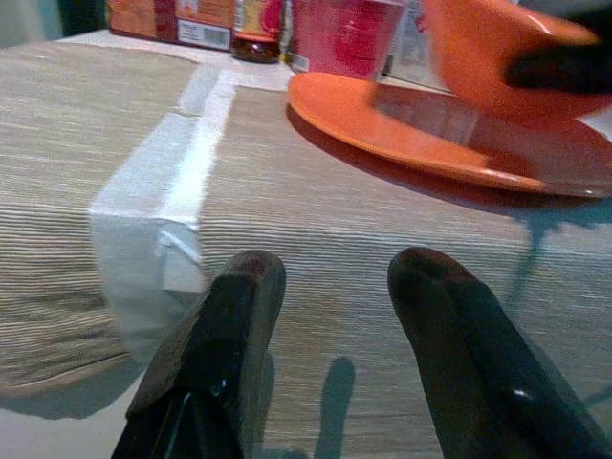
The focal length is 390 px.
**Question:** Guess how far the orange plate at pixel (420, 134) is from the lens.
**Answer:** 0.298m.

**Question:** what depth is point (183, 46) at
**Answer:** 0.509m.

